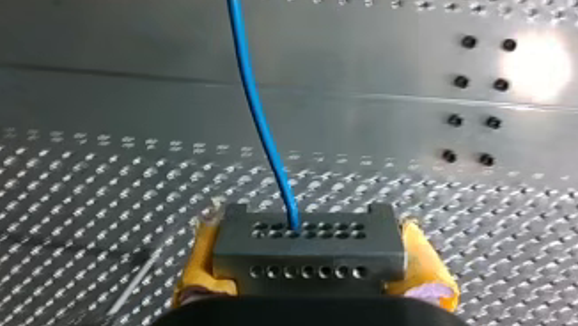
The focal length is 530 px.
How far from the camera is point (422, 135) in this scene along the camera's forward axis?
431mm

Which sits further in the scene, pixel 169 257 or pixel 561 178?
pixel 169 257

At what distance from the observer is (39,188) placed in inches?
18.34

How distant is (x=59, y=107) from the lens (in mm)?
446

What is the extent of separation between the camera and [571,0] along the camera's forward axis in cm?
39.7

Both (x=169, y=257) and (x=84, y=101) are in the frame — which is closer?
(x=84, y=101)

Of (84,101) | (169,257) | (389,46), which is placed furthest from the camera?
(169,257)

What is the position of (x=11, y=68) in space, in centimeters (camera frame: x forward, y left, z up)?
(44.1, 22.5, 7.7)

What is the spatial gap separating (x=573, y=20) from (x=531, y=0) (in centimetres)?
3.6

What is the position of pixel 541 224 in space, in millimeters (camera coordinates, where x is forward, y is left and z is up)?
(444, -212, -51)

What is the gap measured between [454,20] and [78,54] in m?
0.297

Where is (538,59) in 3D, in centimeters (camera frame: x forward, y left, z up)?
(40.9, -19.2, 8.0)

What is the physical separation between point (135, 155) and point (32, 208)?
0.108 metres

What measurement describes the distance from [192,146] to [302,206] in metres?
0.105

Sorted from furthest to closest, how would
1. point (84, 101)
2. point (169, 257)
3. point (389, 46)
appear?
point (169, 257)
point (84, 101)
point (389, 46)

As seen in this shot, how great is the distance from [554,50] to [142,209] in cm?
35.7

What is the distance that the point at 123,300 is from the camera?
40.7cm

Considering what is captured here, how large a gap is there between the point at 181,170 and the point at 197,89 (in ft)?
0.233

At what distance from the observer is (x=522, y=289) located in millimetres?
460

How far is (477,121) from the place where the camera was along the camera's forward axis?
0.425m

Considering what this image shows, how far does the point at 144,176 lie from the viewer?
456mm

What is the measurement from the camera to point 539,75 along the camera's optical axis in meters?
0.412

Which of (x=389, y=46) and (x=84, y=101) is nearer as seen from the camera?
(x=389, y=46)
